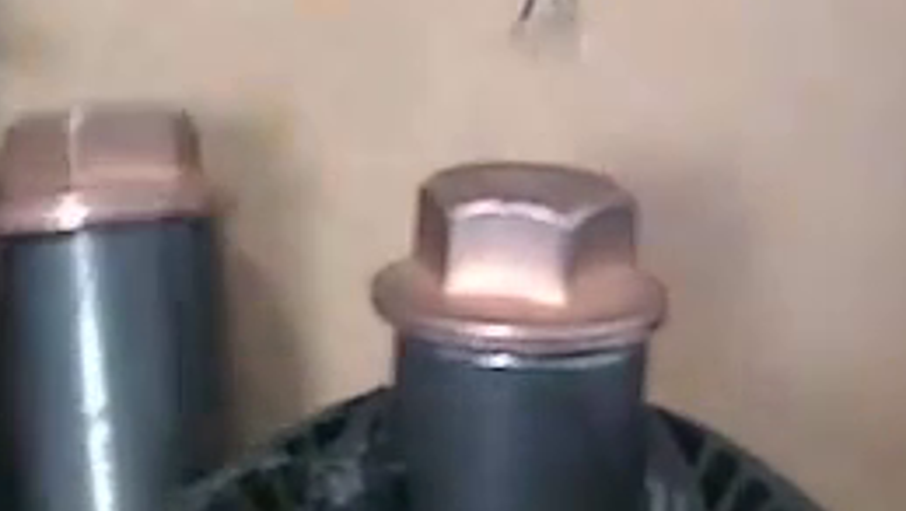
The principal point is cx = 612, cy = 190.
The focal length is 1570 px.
Operator: pos of the copper bolt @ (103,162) relative to cam, x right, y down, z forward, in m
Robot: (-0.038, -0.002, 0.119)
